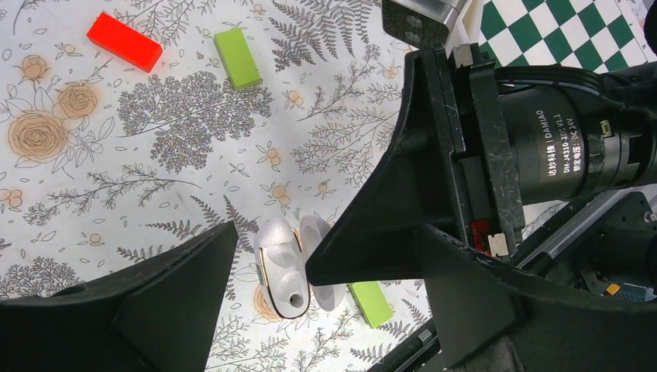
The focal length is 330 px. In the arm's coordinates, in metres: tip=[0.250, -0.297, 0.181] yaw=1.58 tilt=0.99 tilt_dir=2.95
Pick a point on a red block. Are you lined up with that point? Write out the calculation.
Red block: at (124, 41)
Going straight down, the gripper lands at: (308, 229)
Gap right in the picture: about -0.130 m
Gap up in the picture: about 0.154 m
Picture right, in the arm's axes = (cos(yaw), sin(yaw)) = (cos(1.58), sin(1.58)) = (-0.009, 1.000)
Picture up, in the arm's axes = (-sin(yaw), cos(yaw)) = (-1.000, -0.009)
Move = gap right * picture right + gap up * picture up = -0.130 * (-0.009, 1.000) + 0.154 * (-1.000, -0.009) = (-0.153, -0.131) m
Goal = tip + move = (0.250, -0.297) + (-0.153, -0.131) = (0.097, -0.428) m
Distance to move = sqrt((-0.153)^2 + (-0.131)^2) = 0.201 m
Lined up (within 0.02 m)? 0.201 >= 0.02, so no
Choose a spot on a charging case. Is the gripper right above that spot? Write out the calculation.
Charging case: at (280, 268)
Going straight down, the gripper lands at: (308, 229)
Gap right in the picture: about -0.014 m
Gap up in the picture: about -0.021 m
Picture right, in the arm's axes = (cos(yaw), sin(yaw)) = (cos(1.58), sin(1.58)) = (-0.009, 1.000)
Picture up, in the arm's axes = (-sin(yaw), cos(yaw)) = (-1.000, -0.009)
Move = gap right * picture right + gap up * picture up = -0.014 * (-0.009, 1.000) + (-0.021) * (-1.000, -0.009) = (0.021, -0.014) m
Goal = tip + move = (0.250, -0.297) + (0.021, -0.014) = (0.271, -0.311) m
Distance to move = sqrt(0.021^2 + (-0.014)^2) = 0.025 m
Lined up (within 0.02 m)? 0.025 >= 0.02, so no
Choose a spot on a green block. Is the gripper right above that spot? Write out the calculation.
Green block: at (237, 57)
Going straight down, the gripper lands at: (308, 229)
Gap right in the picture: about -0.039 m
Gap up in the picture: about 0.151 m
Picture right, in the arm's axes = (cos(yaw), sin(yaw)) = (cos(1.58), sin(1.58)) = (-0.009, 1.000)
Picture up, in the arm's axes = (-sin(yaw), cos(yaw)) = (-1.000, -0.009)
Move = gap right * picture right + gap up * picture up = -0.039 * (-0.009, 1.000) + 0.151 * (-1.000, -0.009) = (-0.151, -0.040) m
Goal = tip + move = (0.250, -0.297) + (-0.151, -0.040) = (0.099, -0.337) m
Distance to move = sqrt((-0.151)^2 + (-0.040)^2) = 0.156 m
Lined up (within 0.02 m)? 0.156 >= 0.02, so no
